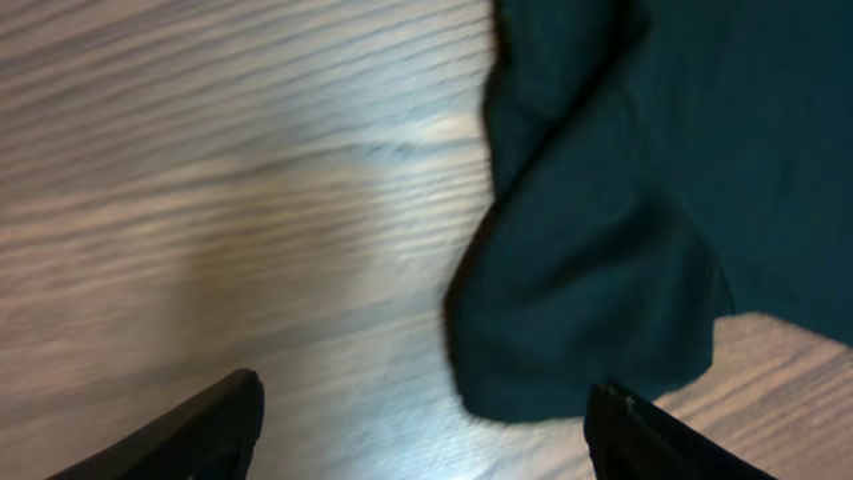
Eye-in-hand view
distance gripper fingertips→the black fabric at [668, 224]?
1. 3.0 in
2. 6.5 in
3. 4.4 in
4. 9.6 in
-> 2. 6.5 in
